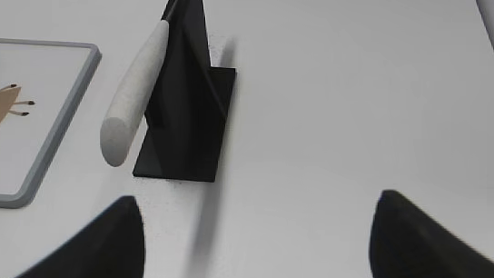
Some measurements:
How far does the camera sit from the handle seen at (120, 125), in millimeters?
About 272 mm
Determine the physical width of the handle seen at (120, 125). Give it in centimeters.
About 2.1 cm
